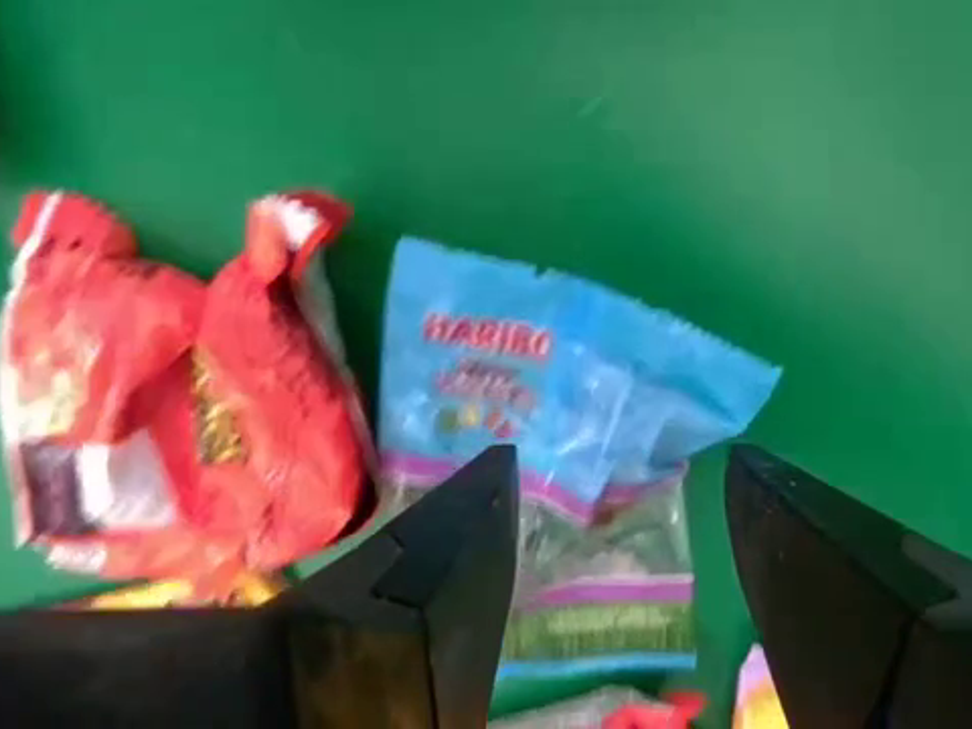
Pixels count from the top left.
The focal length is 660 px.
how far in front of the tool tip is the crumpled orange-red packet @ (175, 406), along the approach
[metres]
0.023 metres more.

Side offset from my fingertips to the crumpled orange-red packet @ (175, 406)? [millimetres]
Looks like 88 millimetres to the left.

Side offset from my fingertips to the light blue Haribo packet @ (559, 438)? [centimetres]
Best guess: 1.2 centimetres to the left.

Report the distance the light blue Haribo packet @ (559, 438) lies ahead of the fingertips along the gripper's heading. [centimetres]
I'd say 1.9 centimetres.

